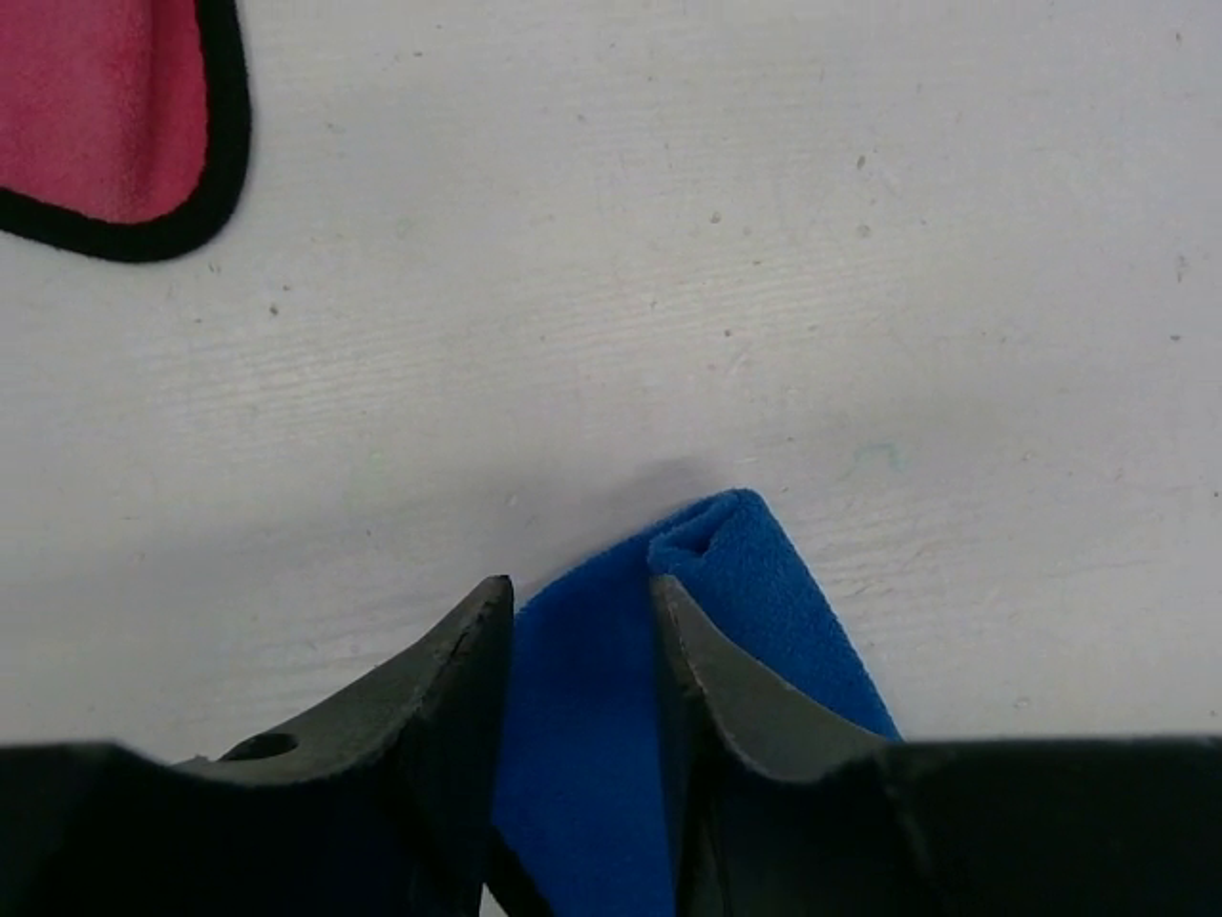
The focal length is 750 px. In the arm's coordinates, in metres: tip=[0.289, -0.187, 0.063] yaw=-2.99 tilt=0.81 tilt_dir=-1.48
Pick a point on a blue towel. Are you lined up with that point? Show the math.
Blue towel: pixel (579, 791)
Where the gripper would land if lowered straight down: (577, 549)
Offset right in the picture ~ 0.001 m
Offset up in the picture ~ -0.063 m
Picture right, in the arm's axes = (cos(yaw), sin(yaw)) = (cos(-2.99), sin(-2.99)) = (-0.989, -0.151)
Picture up, in the arm's axes = (-sin(yaw), cos(yaw)) = (0.151, -0.989)
Move = offset right * picture right + offset up * picture up = 0.001 * (-0.989, -0.151) + (-0.063) * (0.151, -0.989) = (-0.011, 0.062) m
New position = tip + move = (0.289, -0.187) + (-0.011, 0.062) = (0.278, -0.125) m
Distance to move = sqrt((-0.011)**2 + 0.062**2) = 0.063 m
Lined up (within 0.02 m)? 0.063 >= 0.02, so no
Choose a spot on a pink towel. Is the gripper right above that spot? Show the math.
Pink towel: pixel (125, 104)
Where the gripper would land if lowered straight down: (577, 549)
Offset right in the picture ~ -0.112 m
Offset up in the picture ~ 0.111 m
Picture right, in the arm's axes = (cos(yaw), sin(yaw)) = (cos(-2.99), sin(-2.99)) = (-0.989, -0.151)
Picture up, in the arm's axes = (-sin(yaw), cos(yaw)) = (0.151, -0.989)
Move = offset right * picture right + offset up * picture up = -0.112 * (-0.989, -0.151) + 0.111 * (0.151, -0.989) = (0.128, -0.093) m
New position = tip + move = (0.289, -0.187) + (0.128, -0.093) = (0.417, -0.280) m
Distance to move = sqrt(0.128**2 + (-0.093)**2) = 0.158 m
Lined up (within 0.02 m)? 0.158 >= 0.02, so no
